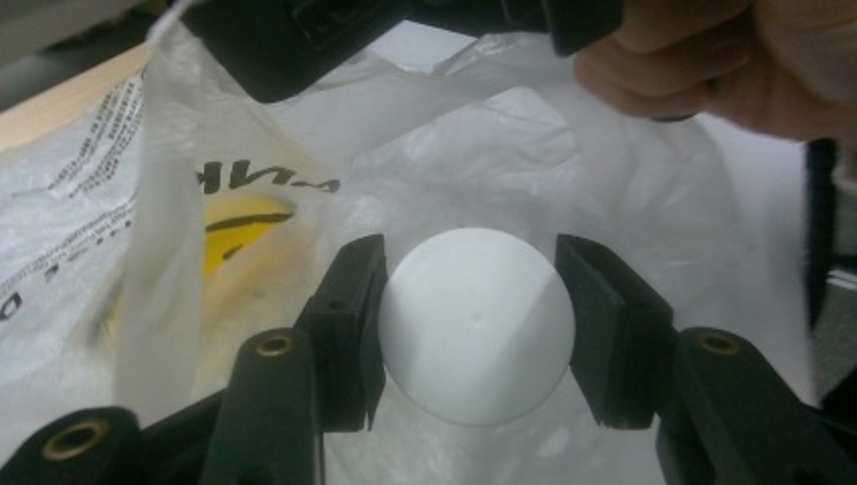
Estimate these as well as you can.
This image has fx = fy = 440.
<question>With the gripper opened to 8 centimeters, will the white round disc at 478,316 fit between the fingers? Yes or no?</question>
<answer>yes</answer>
